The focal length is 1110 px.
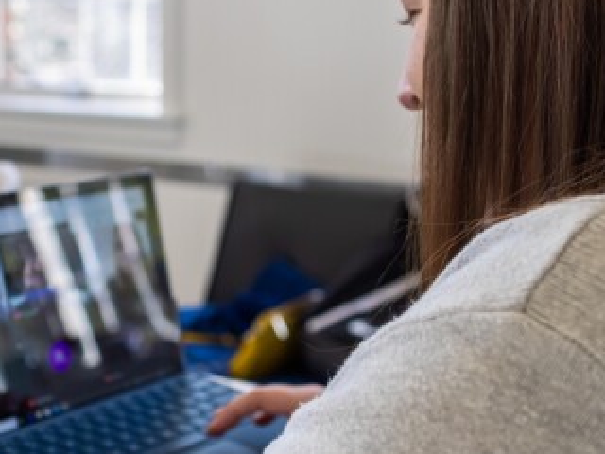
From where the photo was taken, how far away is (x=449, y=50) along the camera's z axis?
0.67 metres

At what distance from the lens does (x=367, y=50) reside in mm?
2612

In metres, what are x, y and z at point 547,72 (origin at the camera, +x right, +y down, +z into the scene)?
(0.13, -0.09, 0.64)

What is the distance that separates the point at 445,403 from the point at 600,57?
0.24 metres

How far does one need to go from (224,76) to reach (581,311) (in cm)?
246

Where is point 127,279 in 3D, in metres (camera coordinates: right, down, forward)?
(-0.18, 0.05, 1.16)

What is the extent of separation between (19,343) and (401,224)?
1.31 m

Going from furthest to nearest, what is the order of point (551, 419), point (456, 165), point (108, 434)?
point (108, 434)
point (456, 165)
point (551, 419)

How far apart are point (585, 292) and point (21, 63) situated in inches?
132

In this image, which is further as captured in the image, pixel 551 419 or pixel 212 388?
pixel 212 388

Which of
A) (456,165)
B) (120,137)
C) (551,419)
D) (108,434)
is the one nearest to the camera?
(551,419)

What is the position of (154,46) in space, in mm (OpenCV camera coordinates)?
(-439, -532, 3257)

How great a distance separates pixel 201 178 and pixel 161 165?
5.4 inches

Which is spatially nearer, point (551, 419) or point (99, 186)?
point (551, 419)

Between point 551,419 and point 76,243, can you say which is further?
point 76,243

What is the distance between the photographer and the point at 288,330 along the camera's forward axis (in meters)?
2.08

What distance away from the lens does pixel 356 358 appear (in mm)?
569

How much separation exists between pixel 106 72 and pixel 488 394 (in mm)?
3016

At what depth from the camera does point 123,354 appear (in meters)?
1.13

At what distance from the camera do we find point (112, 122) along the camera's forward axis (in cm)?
310

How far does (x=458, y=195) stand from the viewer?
0.69 m

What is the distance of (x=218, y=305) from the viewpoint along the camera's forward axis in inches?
97.0

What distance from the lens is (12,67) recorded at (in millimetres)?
3649
